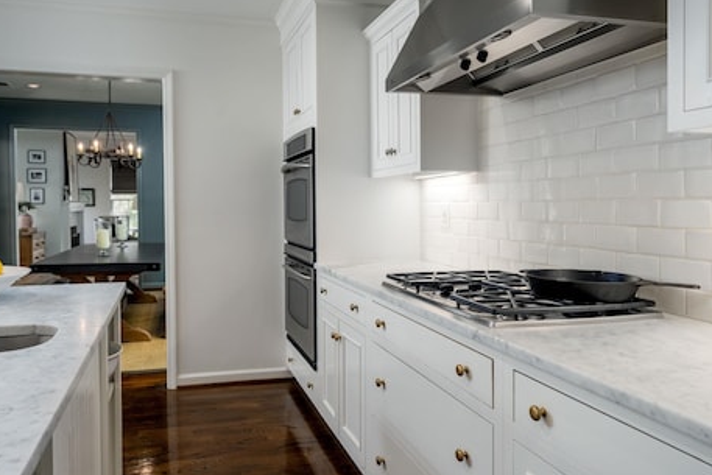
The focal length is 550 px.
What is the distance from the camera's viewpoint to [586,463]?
108 centimetres

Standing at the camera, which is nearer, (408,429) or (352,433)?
(408,429)

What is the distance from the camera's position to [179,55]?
11.7 feet

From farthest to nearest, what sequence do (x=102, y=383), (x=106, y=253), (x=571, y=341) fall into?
(x=106, y=253), (x=102, y=383), (x=571, y=341)

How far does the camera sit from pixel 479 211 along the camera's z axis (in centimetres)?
262

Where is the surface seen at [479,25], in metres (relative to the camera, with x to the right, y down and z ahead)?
(0.35, -0.61, 1.62)

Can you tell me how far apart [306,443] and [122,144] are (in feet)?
17.6

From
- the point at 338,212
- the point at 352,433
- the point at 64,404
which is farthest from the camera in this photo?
the point at 338,212

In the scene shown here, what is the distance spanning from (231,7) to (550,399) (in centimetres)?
315

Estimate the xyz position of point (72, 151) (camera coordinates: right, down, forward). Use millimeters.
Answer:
(-4804, -1452, 8920)

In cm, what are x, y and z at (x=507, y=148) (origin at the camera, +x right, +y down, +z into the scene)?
(63, -38, 240)

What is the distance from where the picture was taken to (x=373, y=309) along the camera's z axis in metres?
2.16

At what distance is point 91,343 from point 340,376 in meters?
1.52

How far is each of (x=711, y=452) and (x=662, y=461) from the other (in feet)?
0.31

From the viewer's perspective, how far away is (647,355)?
118 cm

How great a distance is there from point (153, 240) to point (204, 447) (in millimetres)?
4974

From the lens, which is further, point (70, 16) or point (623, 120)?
point (70, 16)

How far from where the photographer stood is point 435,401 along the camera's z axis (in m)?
1.66

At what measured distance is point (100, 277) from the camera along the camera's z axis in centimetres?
515

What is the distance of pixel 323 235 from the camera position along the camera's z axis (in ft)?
10.1

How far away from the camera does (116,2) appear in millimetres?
3327

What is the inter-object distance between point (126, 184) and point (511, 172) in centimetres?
866

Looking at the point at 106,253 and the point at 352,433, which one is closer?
the point at 352,433
